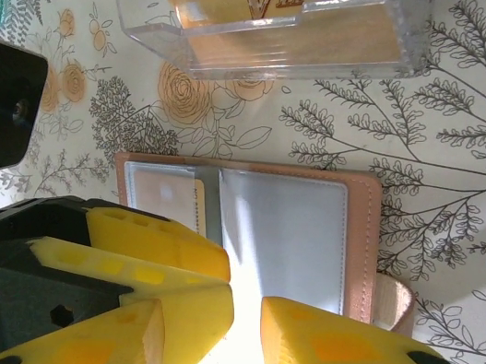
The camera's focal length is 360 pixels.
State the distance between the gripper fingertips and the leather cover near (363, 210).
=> approximately 0.080m
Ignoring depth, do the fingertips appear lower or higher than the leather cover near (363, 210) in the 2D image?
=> lower
